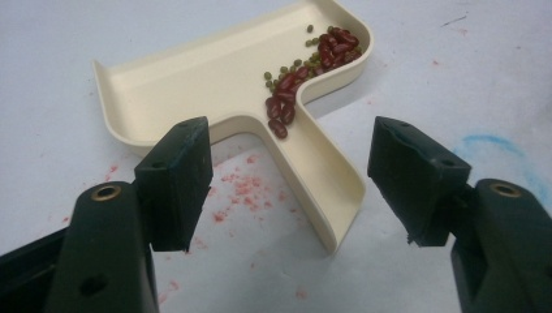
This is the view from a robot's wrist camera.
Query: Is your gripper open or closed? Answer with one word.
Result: Open
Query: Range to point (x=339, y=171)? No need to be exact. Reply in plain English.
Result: The camera sees point (x=339, y=171) at a depth of 15 cm.
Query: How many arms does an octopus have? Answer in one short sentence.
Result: An octopus has eight arms.
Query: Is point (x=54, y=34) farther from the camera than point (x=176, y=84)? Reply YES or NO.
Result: YES
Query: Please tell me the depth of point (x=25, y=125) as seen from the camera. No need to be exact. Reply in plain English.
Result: The camera sees point (x=25, y=125) at a depth of 19 cm.
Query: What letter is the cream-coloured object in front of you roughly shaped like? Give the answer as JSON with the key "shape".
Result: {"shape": "T"}
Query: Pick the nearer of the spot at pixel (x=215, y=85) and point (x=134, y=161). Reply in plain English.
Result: Between the spot at pixel (x=215, y=85) and point (x=134, y=161), the lens is nearest to point (x=134, y=161).
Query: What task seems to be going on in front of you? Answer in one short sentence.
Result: Beans in a cream-coloured tray seem to be getting handled or poured.
